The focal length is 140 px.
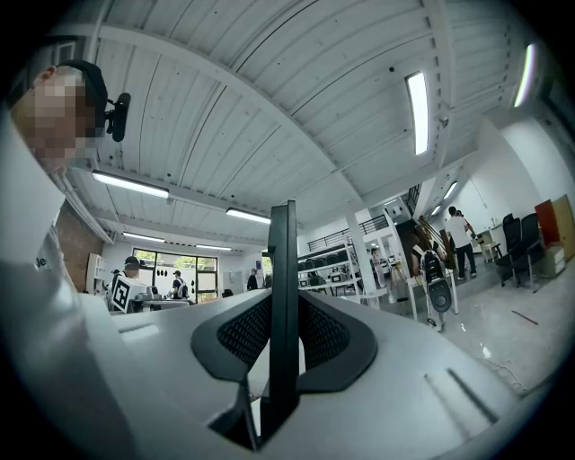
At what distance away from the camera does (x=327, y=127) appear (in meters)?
1.447

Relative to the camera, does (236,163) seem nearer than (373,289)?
Yes

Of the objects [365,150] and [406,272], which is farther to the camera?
[406,272]

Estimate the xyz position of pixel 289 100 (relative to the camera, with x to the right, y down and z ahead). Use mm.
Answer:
(25, -1304, 1109)

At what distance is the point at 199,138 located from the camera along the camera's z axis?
1.318 m

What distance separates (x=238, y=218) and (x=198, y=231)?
1.541m

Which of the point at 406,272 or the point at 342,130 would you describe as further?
the point at 406,272

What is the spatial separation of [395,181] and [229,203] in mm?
3799

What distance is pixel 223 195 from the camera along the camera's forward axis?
2422 mm

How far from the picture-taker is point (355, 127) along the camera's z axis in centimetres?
143.7

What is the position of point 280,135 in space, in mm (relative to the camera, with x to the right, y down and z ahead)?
(-82, -1132, 1512)

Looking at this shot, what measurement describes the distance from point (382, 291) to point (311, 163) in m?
2.735

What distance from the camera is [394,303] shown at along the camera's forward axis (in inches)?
90.05

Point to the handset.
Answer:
(285,296)

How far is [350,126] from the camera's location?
1430 millimetres

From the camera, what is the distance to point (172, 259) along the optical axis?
13.793 feet

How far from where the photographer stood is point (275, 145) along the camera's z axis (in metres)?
1.654

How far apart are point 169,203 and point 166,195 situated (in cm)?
89.9
